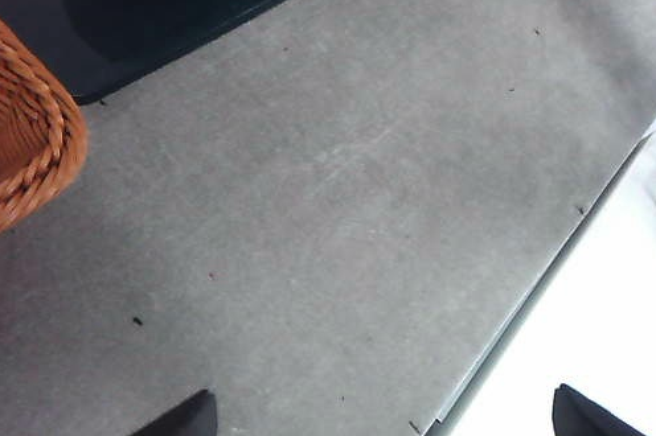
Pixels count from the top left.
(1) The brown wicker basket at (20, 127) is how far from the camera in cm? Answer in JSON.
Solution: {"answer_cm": 25.6}
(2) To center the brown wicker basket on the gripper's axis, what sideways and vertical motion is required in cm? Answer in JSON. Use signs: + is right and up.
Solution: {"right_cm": -15.7, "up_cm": 3.4}
